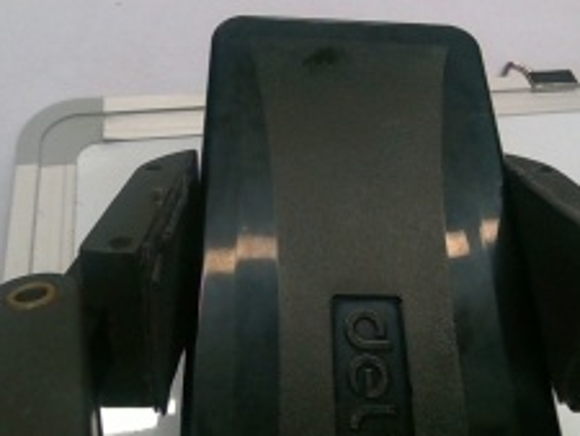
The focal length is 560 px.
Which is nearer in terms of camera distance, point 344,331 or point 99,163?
point 344,331

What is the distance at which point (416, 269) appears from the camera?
8.1cm

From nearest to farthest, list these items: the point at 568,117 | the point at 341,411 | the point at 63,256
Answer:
the point at 341,411, the point at 63,256, the point at 568,117

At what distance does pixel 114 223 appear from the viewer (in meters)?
0.075

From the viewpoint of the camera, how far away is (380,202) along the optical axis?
85mm

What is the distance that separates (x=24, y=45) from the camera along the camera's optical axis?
202 millimetres

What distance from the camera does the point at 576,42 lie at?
238 mm

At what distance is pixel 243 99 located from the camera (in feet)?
0.305

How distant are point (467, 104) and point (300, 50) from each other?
0.100ft

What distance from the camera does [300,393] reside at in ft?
0.238

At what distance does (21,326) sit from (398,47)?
75 millimetres

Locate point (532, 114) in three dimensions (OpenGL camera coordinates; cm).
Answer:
(8.6, 3.7, -19.6)

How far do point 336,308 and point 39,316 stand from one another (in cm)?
3.7

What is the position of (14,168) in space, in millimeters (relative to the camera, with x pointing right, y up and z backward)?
(-86, 15, -173)

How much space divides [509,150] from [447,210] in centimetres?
11.6

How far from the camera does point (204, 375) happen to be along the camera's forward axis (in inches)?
2.91

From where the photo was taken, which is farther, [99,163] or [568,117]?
[568,117]

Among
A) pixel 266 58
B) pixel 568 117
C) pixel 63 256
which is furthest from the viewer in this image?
pixel 568 117

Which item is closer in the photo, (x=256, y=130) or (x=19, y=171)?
(x=256, y=130)

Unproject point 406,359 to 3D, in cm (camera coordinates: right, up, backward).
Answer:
(1.5, -1.9, -7.5)

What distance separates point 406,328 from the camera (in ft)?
0.253

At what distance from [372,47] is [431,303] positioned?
0.047 m

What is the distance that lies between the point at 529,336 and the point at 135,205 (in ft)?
0.193
